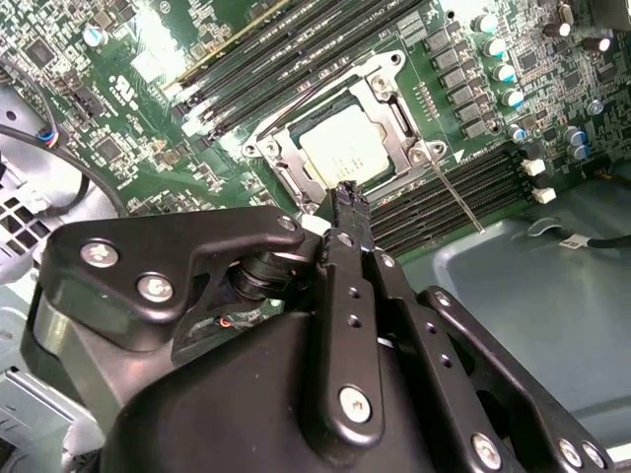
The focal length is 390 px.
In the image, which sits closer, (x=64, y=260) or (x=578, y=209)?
(x=64, y=260)

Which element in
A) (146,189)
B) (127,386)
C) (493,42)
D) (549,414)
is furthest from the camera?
(146,189)

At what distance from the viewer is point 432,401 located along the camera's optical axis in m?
0.075

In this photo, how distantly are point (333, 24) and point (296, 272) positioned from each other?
0.464 feet

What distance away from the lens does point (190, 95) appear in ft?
0.682

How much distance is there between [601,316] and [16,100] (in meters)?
0.333

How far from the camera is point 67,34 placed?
203 mm

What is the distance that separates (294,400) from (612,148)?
245 mm

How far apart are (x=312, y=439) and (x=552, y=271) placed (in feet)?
0.617

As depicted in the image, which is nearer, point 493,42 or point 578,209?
point 493,42

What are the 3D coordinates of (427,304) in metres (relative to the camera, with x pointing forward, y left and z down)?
(0.115, -0.033, 0.020)

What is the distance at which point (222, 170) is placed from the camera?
23.8 centimetres

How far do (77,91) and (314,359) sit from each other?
0.222m

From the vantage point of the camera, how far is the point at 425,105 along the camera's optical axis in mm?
214

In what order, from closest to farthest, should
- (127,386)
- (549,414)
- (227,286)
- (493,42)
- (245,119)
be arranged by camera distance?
(127,386) → (549,414) → (227,286) → (493,42) → (245,119)

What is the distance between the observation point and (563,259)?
0.202m

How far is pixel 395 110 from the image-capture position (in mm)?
212

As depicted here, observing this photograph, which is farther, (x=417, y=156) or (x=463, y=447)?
(x=417, y=156)

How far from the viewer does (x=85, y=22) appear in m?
0.200

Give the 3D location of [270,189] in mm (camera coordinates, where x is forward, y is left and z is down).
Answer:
(243, 27, -28)

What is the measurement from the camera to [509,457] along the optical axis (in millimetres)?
68

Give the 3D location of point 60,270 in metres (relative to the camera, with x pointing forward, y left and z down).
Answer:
(0.065, 0.043, 0.006)

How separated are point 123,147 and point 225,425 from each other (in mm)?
218
